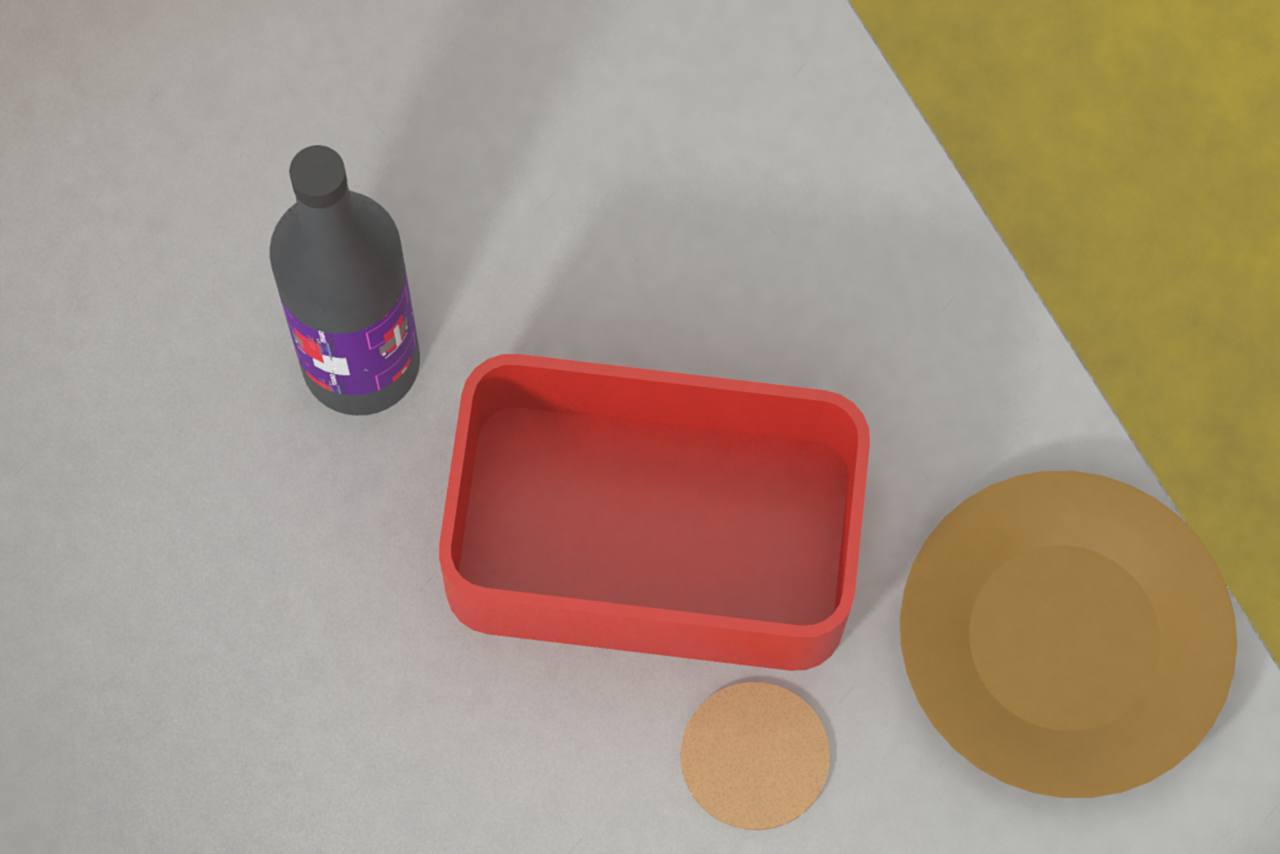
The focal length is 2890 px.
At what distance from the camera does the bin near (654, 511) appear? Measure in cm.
181 cm
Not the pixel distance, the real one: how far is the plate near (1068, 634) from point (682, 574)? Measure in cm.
24 cm
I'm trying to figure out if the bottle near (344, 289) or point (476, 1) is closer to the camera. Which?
The bottle near (344, 289)
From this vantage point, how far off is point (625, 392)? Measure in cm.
178 cm
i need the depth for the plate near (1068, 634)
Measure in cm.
179 cm
